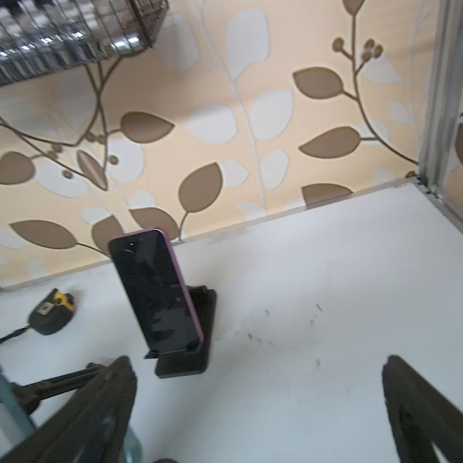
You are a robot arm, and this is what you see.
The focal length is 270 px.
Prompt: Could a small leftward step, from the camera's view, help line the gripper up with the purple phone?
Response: yes

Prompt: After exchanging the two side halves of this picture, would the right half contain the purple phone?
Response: yes

